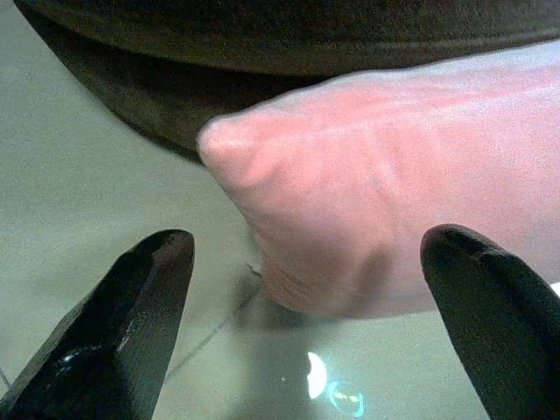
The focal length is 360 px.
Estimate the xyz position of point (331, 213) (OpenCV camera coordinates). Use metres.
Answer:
(0.018, 0.002, 0.135)

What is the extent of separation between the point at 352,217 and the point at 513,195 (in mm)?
66

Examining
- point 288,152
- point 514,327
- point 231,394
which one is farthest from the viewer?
point 231,394

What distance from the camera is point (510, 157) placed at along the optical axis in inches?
5.51

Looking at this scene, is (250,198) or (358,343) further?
(358,343)

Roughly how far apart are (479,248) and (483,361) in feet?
0.081

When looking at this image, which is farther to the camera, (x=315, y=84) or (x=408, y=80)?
(x=315, y=84)

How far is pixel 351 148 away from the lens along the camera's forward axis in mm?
135

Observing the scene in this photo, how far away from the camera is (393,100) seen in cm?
14.4

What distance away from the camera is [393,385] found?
0.302 m

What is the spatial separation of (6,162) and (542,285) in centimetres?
48.8

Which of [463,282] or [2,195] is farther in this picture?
[2,195]

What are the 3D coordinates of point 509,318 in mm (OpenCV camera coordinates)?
(43, 21, 67)

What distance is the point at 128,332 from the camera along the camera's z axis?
0.204 ft

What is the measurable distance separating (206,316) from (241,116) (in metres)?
0.247

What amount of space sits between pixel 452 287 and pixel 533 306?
2.6 centimetres

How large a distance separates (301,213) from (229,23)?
9.6 centimetres

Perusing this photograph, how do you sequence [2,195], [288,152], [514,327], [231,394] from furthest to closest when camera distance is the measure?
[2,195] > [231,394] > [288,152] > [514,327]

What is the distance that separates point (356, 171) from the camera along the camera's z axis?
134 millimetres

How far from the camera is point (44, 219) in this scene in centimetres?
36.8

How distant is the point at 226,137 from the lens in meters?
0.121

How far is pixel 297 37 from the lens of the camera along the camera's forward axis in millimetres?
164

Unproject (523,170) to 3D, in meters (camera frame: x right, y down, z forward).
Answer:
(0.095, -0.015, 0.141)
